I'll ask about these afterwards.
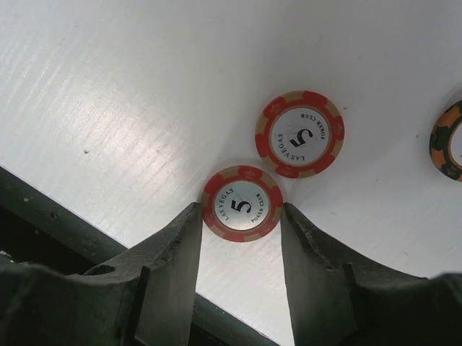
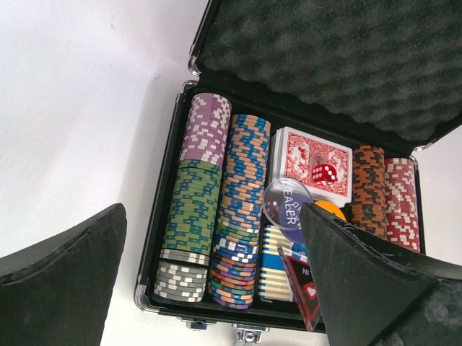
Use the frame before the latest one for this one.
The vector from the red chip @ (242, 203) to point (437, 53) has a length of 0.11 metres.
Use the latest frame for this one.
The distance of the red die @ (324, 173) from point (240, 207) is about 0.10 metres.
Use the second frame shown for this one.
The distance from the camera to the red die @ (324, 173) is 0.31 metres.
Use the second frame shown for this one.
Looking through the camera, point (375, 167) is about 0.34 metres away.
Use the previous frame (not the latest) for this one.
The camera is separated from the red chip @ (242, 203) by 0.15 metres.
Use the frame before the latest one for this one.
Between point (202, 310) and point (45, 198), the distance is 0.10 metres.
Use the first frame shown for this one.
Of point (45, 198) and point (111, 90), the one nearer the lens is point (111, 90).
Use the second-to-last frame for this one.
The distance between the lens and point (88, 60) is 0.13 metres.
